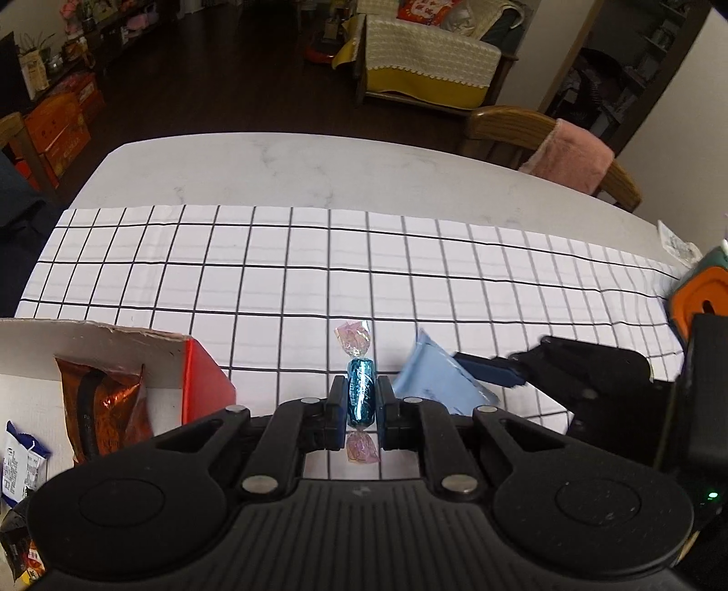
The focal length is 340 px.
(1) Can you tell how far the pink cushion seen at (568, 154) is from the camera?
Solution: Roughly 54 cm from the viewpoint.
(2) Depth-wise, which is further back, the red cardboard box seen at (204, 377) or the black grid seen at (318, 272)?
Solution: I'd go with the black grid.
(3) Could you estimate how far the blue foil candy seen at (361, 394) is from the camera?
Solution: 14 cm, roughly.
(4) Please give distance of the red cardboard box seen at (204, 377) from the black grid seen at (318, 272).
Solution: They're about 16 cm apart.
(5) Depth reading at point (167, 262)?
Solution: I'd say 28 cm.
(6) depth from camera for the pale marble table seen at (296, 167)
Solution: 36 cm or so.
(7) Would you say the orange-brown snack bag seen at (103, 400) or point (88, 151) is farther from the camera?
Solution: Point (88, 151) is farther.
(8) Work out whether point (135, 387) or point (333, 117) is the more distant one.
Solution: Point (333, 117) is farther.
